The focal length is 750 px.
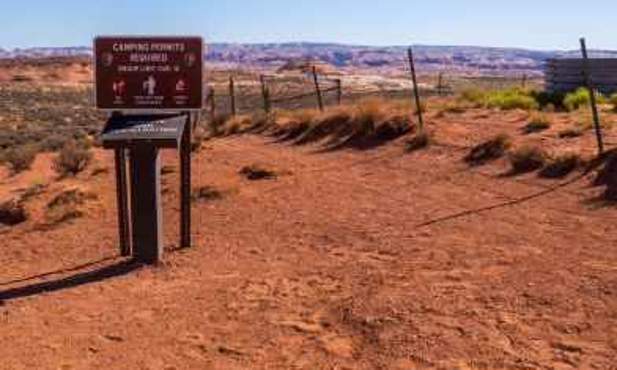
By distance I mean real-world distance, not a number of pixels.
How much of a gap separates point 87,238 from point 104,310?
3365 millimetres

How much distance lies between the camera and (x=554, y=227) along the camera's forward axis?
334 inches

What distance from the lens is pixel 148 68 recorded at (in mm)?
8321

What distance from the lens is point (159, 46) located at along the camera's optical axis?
8.25 meters

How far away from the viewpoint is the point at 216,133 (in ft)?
76.9

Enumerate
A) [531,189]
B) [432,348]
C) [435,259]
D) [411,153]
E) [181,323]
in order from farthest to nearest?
[411,153], [531,189], [435,259], [181,323], [432,348]

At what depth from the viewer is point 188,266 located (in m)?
8.29

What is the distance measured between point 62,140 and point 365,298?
2043cm

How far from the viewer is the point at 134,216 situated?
8482mm

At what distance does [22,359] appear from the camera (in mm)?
5859

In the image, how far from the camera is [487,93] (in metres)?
22.3

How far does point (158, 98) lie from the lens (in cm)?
838

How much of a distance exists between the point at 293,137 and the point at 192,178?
581 centimetres

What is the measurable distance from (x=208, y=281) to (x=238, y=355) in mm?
2109

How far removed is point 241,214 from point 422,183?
2.99 meters

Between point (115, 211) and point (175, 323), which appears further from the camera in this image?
point (115, 211)

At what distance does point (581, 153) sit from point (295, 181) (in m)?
4.73

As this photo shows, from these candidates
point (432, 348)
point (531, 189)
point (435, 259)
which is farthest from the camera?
point (531, 189)

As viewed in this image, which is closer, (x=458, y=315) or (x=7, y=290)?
(x=458, y=315)

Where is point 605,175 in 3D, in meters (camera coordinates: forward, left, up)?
(10.40, -4.21, 0.13)

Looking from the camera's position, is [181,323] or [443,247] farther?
[443,247]

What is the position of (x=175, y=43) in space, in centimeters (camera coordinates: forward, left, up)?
(824, 145, 155)

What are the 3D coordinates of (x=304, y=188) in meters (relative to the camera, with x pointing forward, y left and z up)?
(12.33, 0.06, -0.05)
